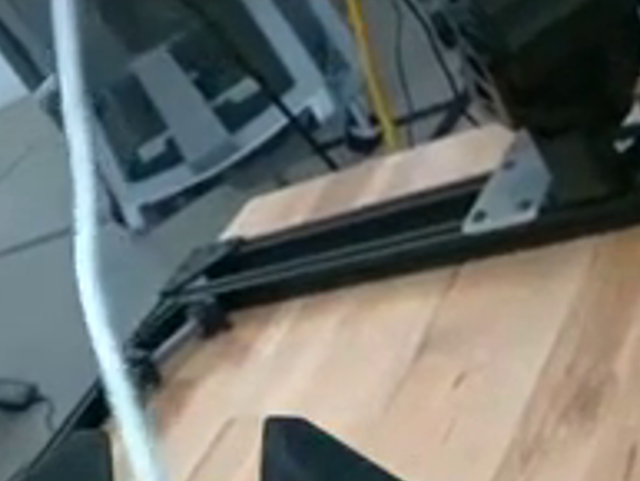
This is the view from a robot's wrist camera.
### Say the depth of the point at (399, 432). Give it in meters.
0.600 m.

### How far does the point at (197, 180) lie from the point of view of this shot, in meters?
2.333 m.

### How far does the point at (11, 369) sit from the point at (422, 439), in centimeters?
293.4 cm.

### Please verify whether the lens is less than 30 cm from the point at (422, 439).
Nope.

